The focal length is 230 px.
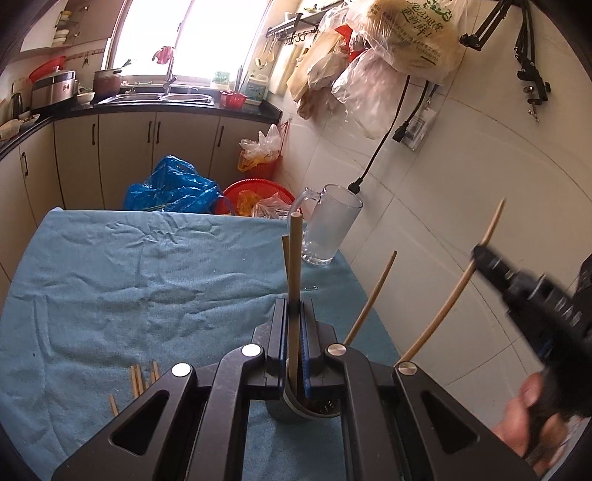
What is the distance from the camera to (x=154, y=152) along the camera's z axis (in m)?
1.026

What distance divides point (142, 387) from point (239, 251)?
288 millimetres

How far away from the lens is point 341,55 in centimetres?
56.4

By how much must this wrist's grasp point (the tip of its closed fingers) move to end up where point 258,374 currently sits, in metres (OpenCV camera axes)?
(-0.012, 0.009, -0.062)

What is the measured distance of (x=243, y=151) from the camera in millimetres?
1084

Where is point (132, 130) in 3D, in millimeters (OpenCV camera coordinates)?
(-875, -632, 878)

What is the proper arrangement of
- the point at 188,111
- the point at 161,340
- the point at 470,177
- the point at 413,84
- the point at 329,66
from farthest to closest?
the point at 188,111 → the point at 329,66 → the point at 413,84 → the point at 470,177 → the point at 161,340

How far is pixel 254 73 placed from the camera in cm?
123.6

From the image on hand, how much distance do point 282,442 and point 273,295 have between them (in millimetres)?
229

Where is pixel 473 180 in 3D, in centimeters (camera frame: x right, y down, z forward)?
(35.7, -13.2, 33.3)

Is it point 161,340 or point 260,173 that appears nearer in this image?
point 161,340

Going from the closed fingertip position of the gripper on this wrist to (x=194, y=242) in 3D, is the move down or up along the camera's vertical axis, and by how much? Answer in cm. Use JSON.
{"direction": "up", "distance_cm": 4.2}

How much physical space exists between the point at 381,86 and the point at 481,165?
1.082 feet

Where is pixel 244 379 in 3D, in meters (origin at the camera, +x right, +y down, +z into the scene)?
(-0.016, 0.042, 0.063)

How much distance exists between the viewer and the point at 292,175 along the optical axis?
1019 mm

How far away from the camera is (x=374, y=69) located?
43.2cm

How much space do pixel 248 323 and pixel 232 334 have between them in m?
0.030

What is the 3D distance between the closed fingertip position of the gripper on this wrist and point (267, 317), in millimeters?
217

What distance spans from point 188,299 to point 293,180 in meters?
0.816

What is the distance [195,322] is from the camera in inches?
11.14

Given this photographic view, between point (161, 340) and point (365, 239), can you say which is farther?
point (365, 239)

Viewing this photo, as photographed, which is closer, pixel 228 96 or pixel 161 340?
pixel 161 340

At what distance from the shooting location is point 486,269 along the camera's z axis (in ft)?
0.410

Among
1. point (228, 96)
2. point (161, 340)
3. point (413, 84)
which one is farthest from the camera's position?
point (228, 96)

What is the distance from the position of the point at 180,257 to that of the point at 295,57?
126.5 cm

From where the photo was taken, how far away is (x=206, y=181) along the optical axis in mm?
671

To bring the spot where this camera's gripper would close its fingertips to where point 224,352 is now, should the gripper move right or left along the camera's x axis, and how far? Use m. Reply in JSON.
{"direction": "left", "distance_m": 0.091}
